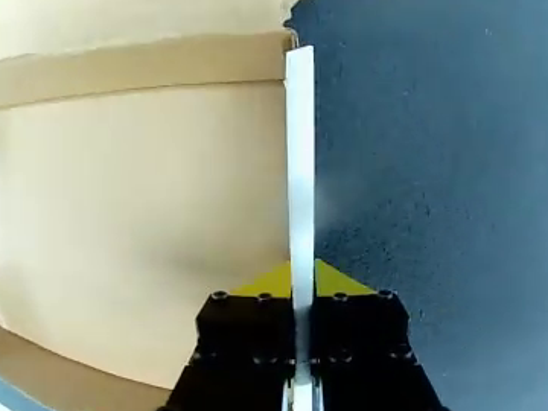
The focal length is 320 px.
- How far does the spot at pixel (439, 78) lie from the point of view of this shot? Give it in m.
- about 0.107 metres
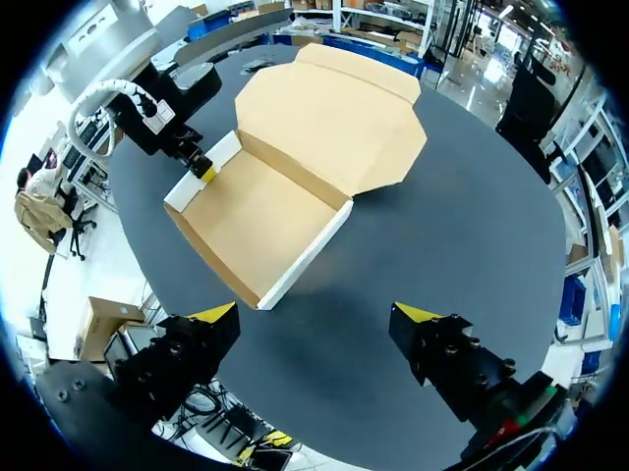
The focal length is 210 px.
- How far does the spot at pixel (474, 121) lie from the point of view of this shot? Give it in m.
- about 0.322 metres
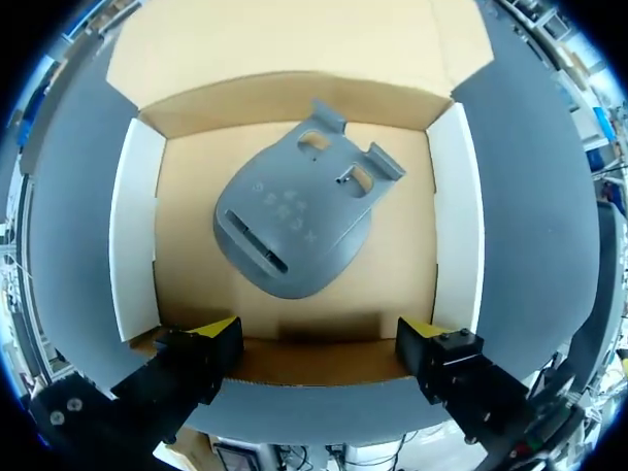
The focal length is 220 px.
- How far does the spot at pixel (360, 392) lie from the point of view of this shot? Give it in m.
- about 0.118 metres
